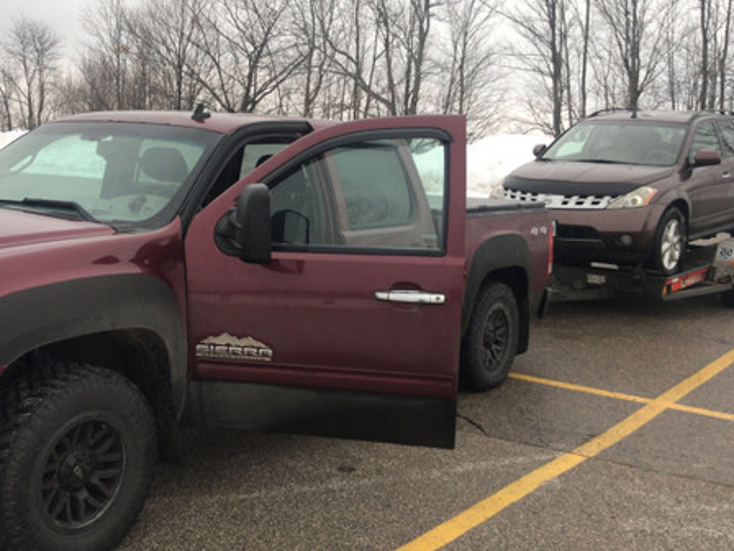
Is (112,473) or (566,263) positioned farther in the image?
(566,263)

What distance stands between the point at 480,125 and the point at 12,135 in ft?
82.6

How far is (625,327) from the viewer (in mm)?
8505

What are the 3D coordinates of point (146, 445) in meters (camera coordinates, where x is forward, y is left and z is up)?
(3.42, 0.88, -0.68)

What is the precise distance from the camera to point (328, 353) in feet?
12.2

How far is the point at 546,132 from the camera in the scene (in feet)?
132

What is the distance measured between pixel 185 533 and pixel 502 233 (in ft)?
10.5

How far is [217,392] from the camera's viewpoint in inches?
146

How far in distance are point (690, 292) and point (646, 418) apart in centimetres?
354

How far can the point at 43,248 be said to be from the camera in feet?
10.3

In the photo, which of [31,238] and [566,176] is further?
[566,176]

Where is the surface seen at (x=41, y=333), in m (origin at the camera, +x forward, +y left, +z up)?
(3.01, 1.16, -0.21)

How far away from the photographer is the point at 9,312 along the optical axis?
2.91 metres

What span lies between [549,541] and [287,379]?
4.33ft

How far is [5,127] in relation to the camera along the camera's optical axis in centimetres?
7132

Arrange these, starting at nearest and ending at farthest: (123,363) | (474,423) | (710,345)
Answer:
(123,363), (474,423), (710,345)

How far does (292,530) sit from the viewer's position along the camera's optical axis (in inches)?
148

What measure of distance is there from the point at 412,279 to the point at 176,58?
34861mm

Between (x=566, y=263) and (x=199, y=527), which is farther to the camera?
(x=566, y=263)

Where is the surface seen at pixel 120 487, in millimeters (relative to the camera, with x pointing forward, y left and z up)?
(3355, 970, -835)

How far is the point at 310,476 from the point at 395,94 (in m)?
35.3

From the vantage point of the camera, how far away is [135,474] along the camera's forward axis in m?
3.40

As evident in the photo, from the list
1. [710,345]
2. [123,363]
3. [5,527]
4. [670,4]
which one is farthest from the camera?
[670,4]
